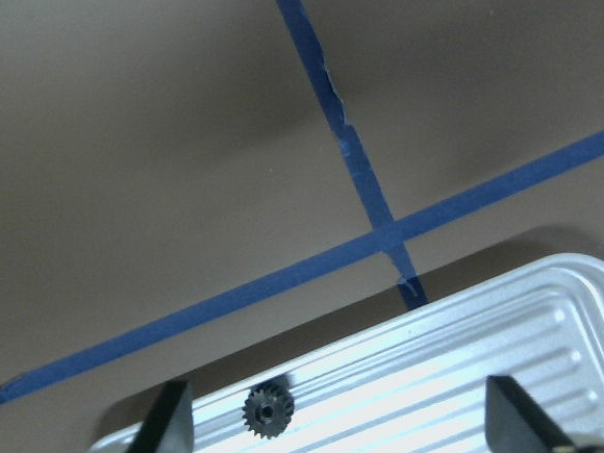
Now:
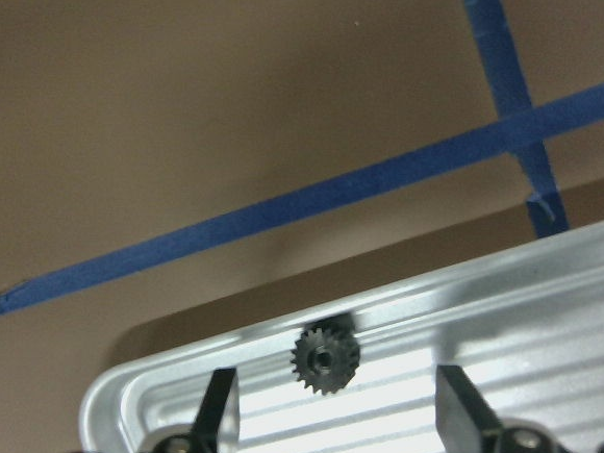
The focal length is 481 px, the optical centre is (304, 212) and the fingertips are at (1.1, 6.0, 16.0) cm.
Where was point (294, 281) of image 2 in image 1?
[240, 355]
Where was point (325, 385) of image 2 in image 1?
[269, 431]
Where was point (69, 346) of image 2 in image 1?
[63, 424]
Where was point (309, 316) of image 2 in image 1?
[255, 380]
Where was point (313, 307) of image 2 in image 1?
[258, 373]
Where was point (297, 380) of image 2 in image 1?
[248, 430]
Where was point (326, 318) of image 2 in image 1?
[267, 380]
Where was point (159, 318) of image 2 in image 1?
[138, 393]
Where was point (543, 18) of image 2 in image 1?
[393, 163]
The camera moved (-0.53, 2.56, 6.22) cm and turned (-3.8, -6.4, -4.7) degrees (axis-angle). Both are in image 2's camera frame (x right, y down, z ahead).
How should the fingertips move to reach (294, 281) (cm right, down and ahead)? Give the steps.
Match in image 1: (240, 355)
Lens distortion: small
Corrected for the turn = (240, 355) rotated by (3.8, 6.4, 4.7) degrees = (285, 316)
Shift in y = 316 - 281 = 35 px
Pixels from centre = 316 - 212 = 104 px
Depth = (focal length * move down - pixels from centre * move ahead) / shift = (481 * 2.56 - 104 * 6.22) / 35 = (1231.36 - 646.88) / 35 = 584.48 / 35 = 16.7 cm
Right of the camera = (x - centre x) * depth / focal length = (294 - 304) * 16.7 / 481 = -0.3 cm
Down from the camera = (y - centre y) * depth / focal length = (281 - 212) * 16.7 / 481 = 2.4 cm
Offset = (right, down, depth) - fingertips = (-0.3, 2.4, 16.7) - (1.1, 6.0, 16.0) = (-1.4, -3.6, 0.7) cm
Would the fingertips close on that exact spot? no
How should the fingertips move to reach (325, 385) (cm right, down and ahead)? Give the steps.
Match in image 1: (269, 431)
Lens distortion: small
Corrected for the turn = (269, 431) rotated by (3.8, 6.4, 4.7) degrees = (307, 392)
Shift in x = 307 - 325 = -18 px
Pixels from centre = 307 - 304 = 3 px
Depth = (focal length * move right - pixels from centre * move ahead) / shift = (481 * (-0.53) - 3 * 6.22) / (-18) = (-254.93 - 18.66) / (-18) = -273.59 / (-18) = 15.2 cm
Right of the camera = (x - centre x) * depth / focal length = (325 - 304) * 15.2 / 481 = 0.7 cm
Down from the camera = (y - centre y) * depth / focal length = (385 - 212) * 15.2 / 481 = 5.5 cm
Offset = (right, down, depth) - fingertips = (0.7, 5.5, 15.2) - (1.1, 6.0, 16.0) = (-0.4, -0.5, -0.8) cm
Would the fingertips close on that exact spot? yes
